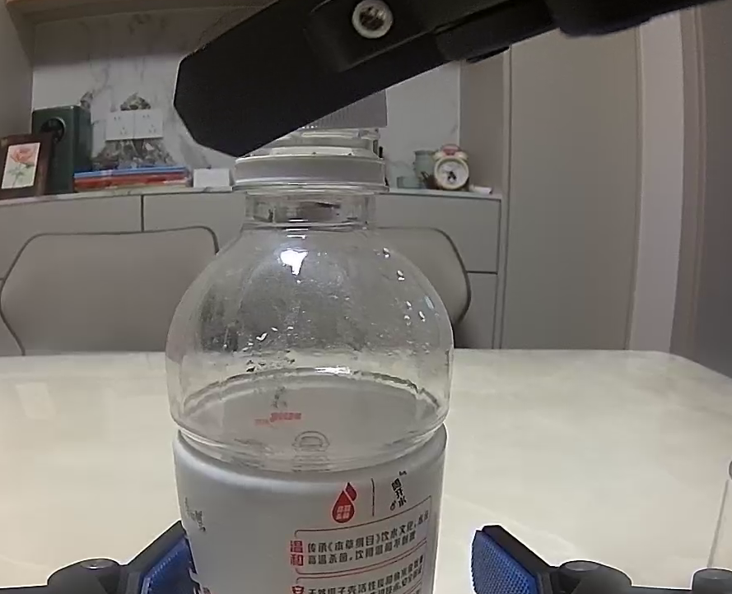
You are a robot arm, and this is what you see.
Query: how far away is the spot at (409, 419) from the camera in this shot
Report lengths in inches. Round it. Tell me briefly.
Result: Looking through the camera, the spot at (409, 419) is about 4 inches away.
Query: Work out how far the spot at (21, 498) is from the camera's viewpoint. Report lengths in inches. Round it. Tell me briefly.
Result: Measured from the camera, the spot at (21, 498) is 12 inches away.
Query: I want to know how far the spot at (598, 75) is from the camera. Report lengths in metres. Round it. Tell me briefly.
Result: Seen from the camera, the spot at (598, 75) lies at a depth of 1.48 metres.
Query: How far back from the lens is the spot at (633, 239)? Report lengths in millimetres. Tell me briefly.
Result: Seen from the camera, the spot at (633, 239) lies at a depth of 1551 millimetres.
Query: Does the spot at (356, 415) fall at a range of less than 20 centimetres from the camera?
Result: yes
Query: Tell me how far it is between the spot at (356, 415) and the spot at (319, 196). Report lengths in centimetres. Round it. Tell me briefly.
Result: Straight-line distance, the spot at (356, 415) to the spot at (319, 196): 4 centimetres.
